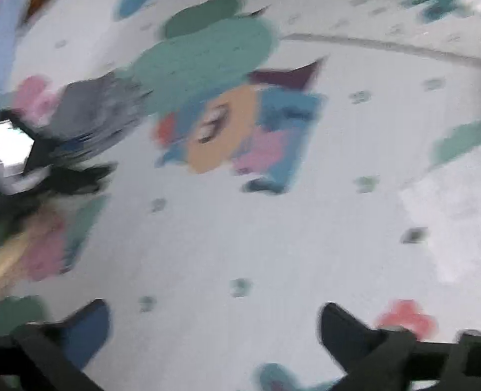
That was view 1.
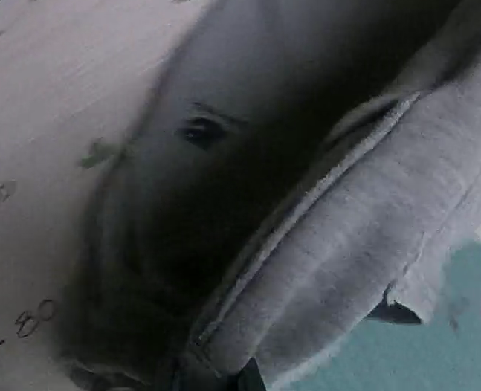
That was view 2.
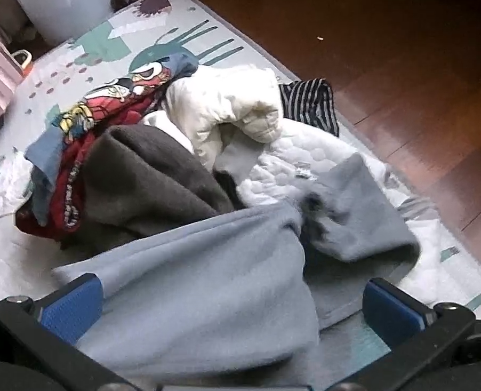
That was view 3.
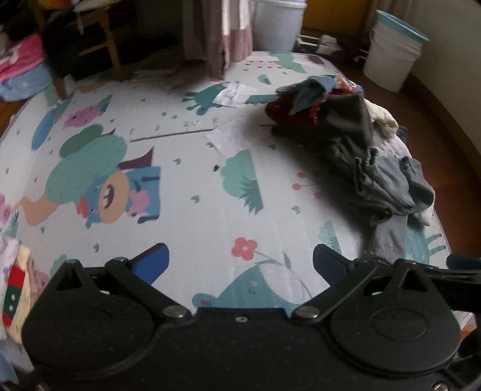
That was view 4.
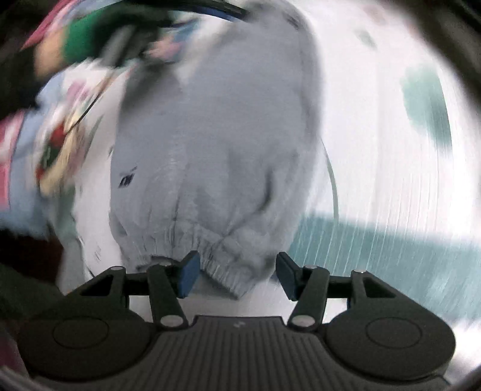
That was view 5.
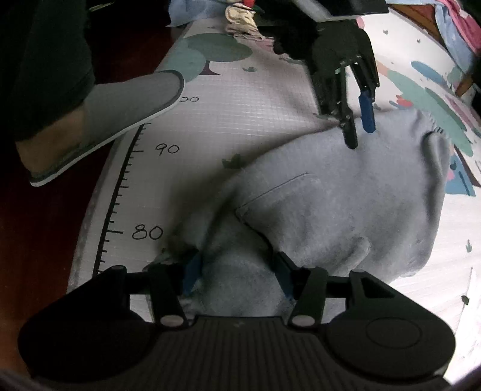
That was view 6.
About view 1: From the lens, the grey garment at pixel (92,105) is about 650 millimeters away.
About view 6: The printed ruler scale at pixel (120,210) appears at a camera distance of 194 millimeters.
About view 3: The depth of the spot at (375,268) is 463 millimeters.
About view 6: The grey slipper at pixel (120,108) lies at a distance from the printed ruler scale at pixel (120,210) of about 135 millimeters.
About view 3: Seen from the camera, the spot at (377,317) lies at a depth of 120 millimeters.
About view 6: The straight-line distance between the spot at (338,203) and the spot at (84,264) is 246 millimeters.
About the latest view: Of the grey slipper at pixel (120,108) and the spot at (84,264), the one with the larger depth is the grey slipper at pixel (120,108).
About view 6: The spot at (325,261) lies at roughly 154 millimeters from the camera.
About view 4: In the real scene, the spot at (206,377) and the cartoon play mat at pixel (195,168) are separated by 616 millimeters, point to point.
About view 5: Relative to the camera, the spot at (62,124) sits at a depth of 518 millimeters.
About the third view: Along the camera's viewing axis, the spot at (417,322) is 90 millimeters out.
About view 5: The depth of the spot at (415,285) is 142 millimeters.
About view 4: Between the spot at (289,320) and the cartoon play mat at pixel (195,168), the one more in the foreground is the spot at (289,320).
